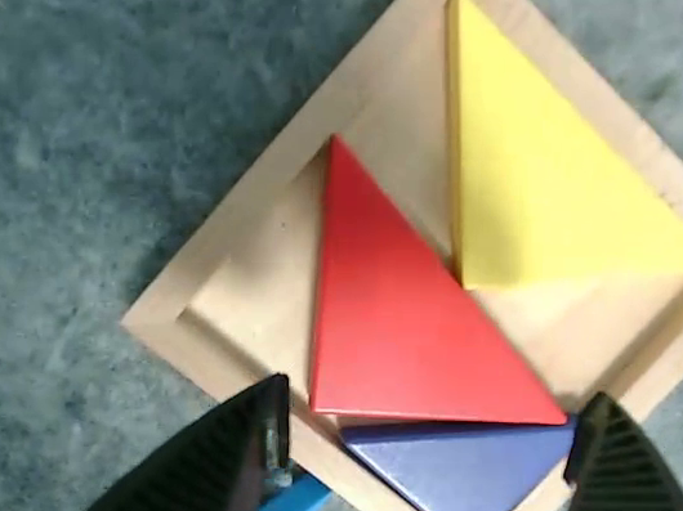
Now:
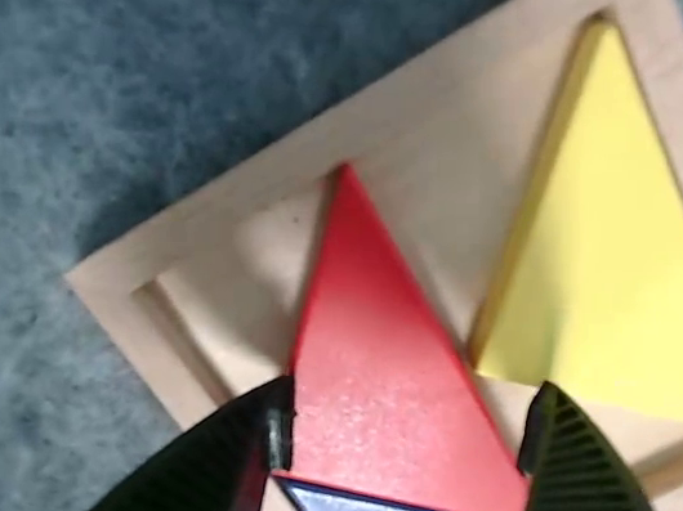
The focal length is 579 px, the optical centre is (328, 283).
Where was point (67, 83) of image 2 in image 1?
[88, 112]
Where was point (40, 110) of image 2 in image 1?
[68, 135]
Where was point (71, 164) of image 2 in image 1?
[96, 175]
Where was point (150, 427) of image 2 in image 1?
[179, 397]
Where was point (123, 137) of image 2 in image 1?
[135, 147]
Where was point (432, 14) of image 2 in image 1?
[358, 23]
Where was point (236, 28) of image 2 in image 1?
[213, 53]
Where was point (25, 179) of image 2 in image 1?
[59, 193]
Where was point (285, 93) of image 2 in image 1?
[256, 97]
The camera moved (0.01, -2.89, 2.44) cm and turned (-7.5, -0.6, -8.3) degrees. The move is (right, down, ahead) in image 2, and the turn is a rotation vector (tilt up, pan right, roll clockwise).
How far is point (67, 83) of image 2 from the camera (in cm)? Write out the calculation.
Match in image 1: (88, 112)
Lens distortion: small
Without the rotation = (88, 112) rotated by (7.5, 0.6, 8.3) degrees = (117, -8)
Disparity in y = -8 - 83 = -91 px
Pixels from centre = -8 - 283 = -291 px
Depth = (focal length * move down - pixels from centre * move ahead) / disparity = (579 * (-2.89) - (-291) * 2.44) / (-91) = (-1673.31 - (-710.04)) / (-91) = -963.27 / (-91) = 10.6 cm
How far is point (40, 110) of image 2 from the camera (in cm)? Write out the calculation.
Match in image 1: (68, 135)
Lens distortion: small
Without the rotation = (68, 135) rotated by (7.5, 0.6, 8.3) degrees = (94, 14)
Disparity in y = 14 - 110 = -96 px
Pixels from centre = 14 - 283 = -269 px
Depth = (focal length * move down - pixels from centre * move ahead) / disparity = (579 * (-2.89) - (-269) * 2.44) / (-96) = (-1673.31 - (-656.36)) / (-96) = -1016.95 / (-96) = 10.6 cm
